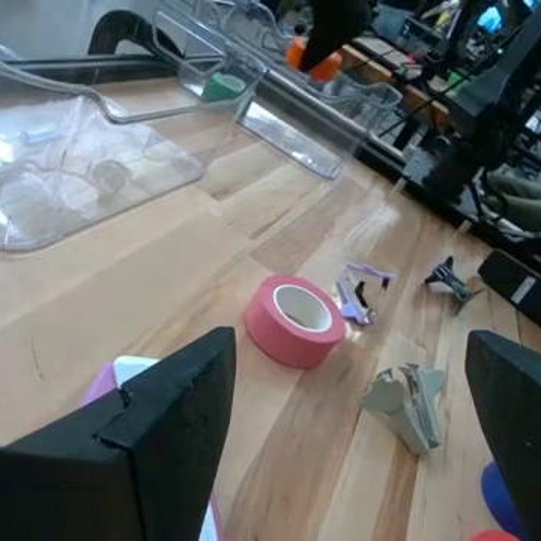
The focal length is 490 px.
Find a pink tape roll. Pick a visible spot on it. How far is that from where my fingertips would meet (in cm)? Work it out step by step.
Where the fingertips would meet: at (355, 360), depth ≈ 11.0 cm
Pink tape roll: at (295, 320), depth ≈ 32.4 cm
Forward = object depth - fingertip depth = 32.4 - 11.0 = 21.4 cm
Right of the fingertips ≈ -2.0 cm
Down from the fingertips ≈ 1.1 cm
Total distance = sqrt(forward^2 + right^2 + down^2) = sqrt(21.4^2 + (-2.0)^2 + 1.1^2) = 21.5 cm
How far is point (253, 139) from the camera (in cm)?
57.9
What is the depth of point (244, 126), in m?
0.594
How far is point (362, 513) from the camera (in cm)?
25.1
